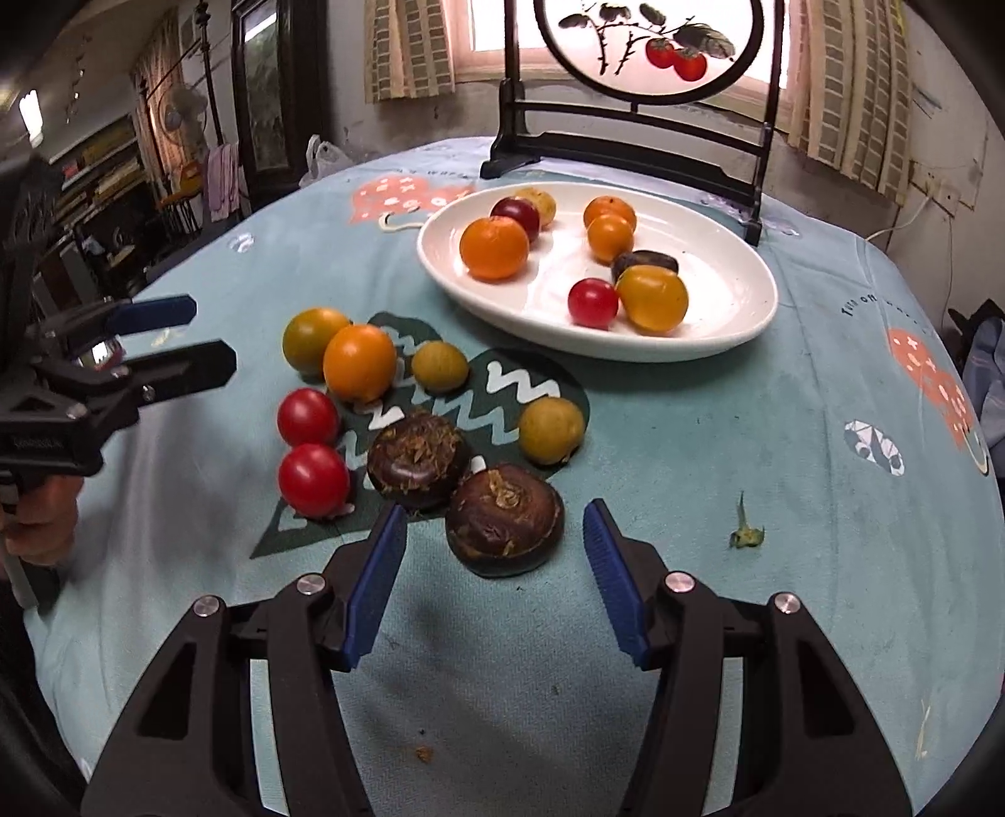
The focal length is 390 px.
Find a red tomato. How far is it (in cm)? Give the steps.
Location: (593, 303)
Edges: (568, 299), (619, 307)
Size in the image = sqrt((619 - 568)**2 + (307 - 299)**2) = 52 px
True size ~ 2.8 cm
Depth = focal length * true size / size in the image = 390 * 2.8 / 52 = 21.0 cm
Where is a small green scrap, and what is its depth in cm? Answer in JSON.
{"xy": [745, 533], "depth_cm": 12.9}
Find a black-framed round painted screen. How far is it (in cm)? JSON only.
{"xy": [635, 93], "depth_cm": 33.1}
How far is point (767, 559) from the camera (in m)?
0.122
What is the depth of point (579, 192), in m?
0.323
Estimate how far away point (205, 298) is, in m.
0.282
